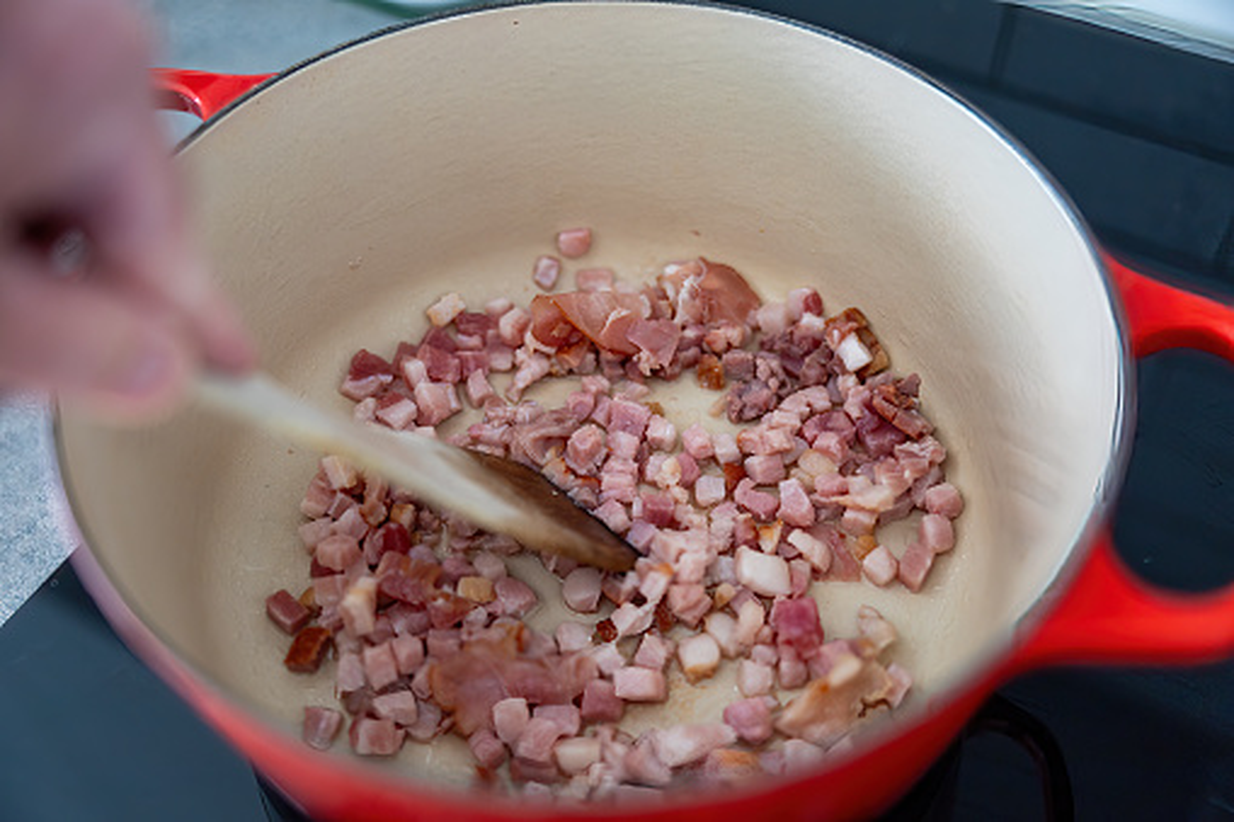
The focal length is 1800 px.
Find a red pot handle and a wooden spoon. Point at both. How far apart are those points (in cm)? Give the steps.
Red pot handle: at (200, 90), depth: about 51.3 cm
Wooden spoon: at (427, 471), depth: about 45.6 cm
Gap in the image plane: about 12.8 cm
Depth gap = 51.3 - 45.6 = 5.7 cm
Straight-line distance = sqrt(gap in the image plane^2 + depth gap^2) = sqrt(12.8^2 + 5.7^2) = 14.0 cm
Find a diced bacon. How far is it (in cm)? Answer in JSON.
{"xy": [689, 743], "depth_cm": 45.5}
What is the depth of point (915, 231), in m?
0.53
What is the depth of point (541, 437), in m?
0.53
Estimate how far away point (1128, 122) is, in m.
0.58
